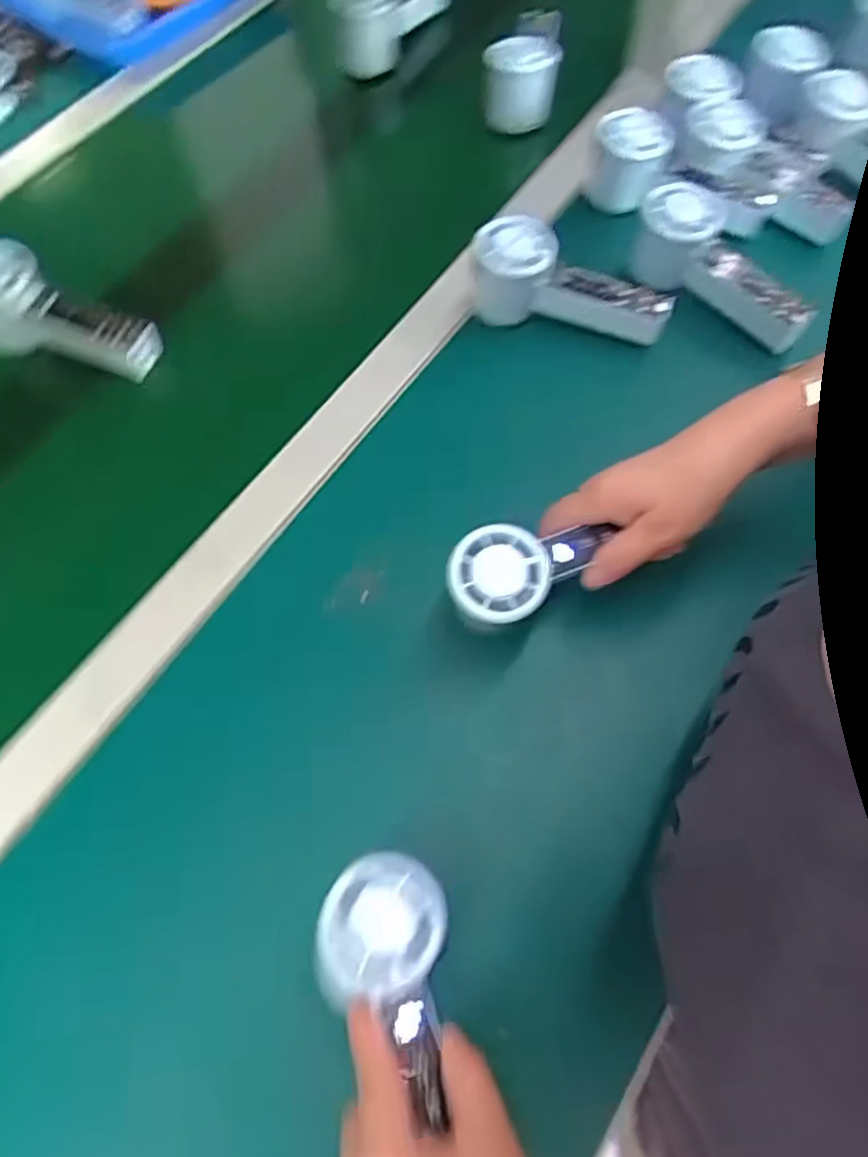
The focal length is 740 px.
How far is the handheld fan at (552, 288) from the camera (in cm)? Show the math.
Edges: (470, 271), (674, 297)
Actual span ≈ 16.5 cm
Span in the image = √((674 - 470)² + (297 - 271)²) = 206 px
Depth = focal length × actual span / span in the image = 740 × 16.5 / 206 = 59.3 cm
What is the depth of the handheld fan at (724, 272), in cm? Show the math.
Edges: (640, 218), (814, 313)
Actual span ≈ 16.1 cm
Span in the image = √((814 - 640)² + (313 - 218)²) = 198 px
Depth = focal length × actual span / span in the image = 740 × 16.1 / 198 = 60.2 cm
